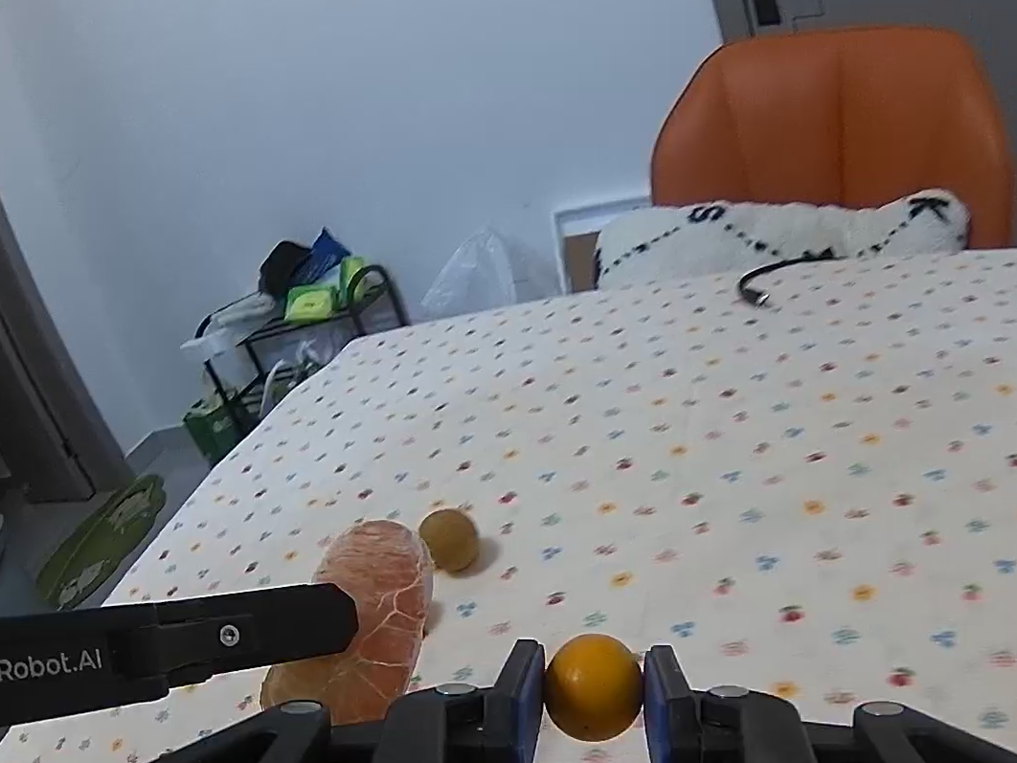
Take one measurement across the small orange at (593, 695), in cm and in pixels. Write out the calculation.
Physical span ≈ 2.1 cm
Endpoints: (593, 634), (593, 742)
Span in pixels = 742 − 634 = 108 px
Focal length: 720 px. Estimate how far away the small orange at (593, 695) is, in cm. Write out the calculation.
Distance from the camera = focal length × physical span / span in pixels = 720 × 2.1 / 108 = 14.0 cm
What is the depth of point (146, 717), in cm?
26.3
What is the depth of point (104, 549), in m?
2.00
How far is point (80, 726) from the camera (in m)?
0.27
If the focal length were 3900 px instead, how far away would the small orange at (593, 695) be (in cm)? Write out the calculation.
Distance from the camera = focal length × physical span / span in pixels = 3900 × 2.1 / 108 = 75.8 cm
